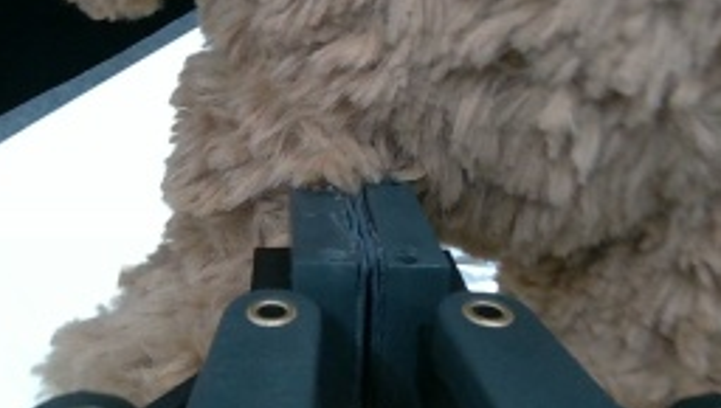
In this image, is the surface at 511,173 over 10 inches away from the camera? Yes or no?
No.
Which one is closer up, the surface at 412,68 or the surface at 136,68?
surface at 412,68
What's the distance from my viewpoint to the surface at 437,49? Measure in inches. Just the number.
5.1
The surface at 378,80 is how far from the camera? Measure in inches. Just the number.
4.7
Depth to the surface at 575,21, please. Measure in inches. Just the number.
5.0
What's the camera's distance to the surface at 429,170? Measure in inches. Just the number.
5.2
